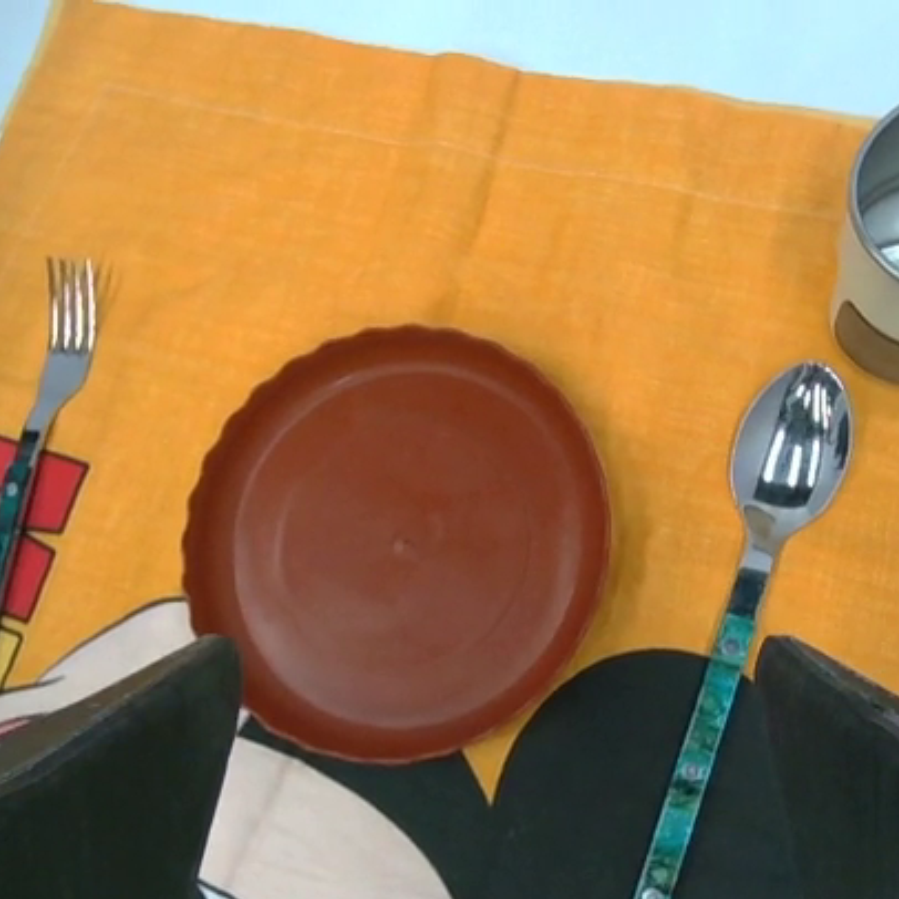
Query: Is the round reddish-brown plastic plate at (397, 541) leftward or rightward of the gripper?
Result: left
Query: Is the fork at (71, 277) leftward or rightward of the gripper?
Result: left
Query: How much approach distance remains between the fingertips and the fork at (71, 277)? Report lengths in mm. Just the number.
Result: 286
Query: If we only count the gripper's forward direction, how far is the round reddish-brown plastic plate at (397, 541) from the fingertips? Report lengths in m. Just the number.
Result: 0.147
